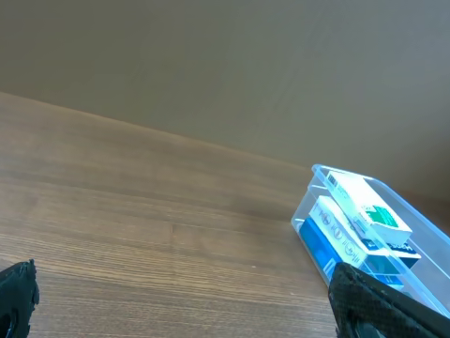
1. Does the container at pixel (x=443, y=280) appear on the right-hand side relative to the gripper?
Yes.
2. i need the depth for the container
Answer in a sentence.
In camera coordinates, the container has a depth of 352 millimetres.
